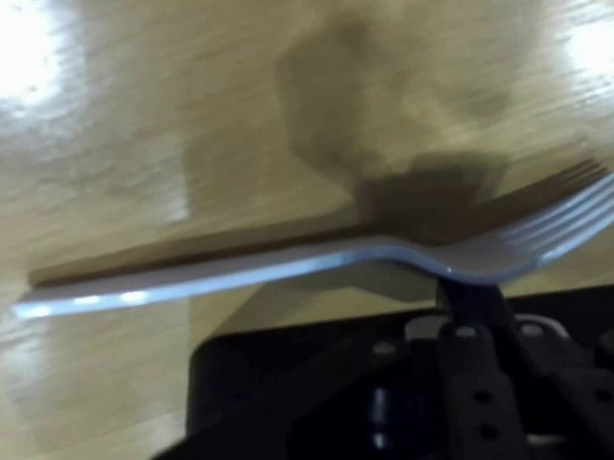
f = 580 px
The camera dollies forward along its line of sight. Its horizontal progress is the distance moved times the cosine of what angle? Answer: 49 deg
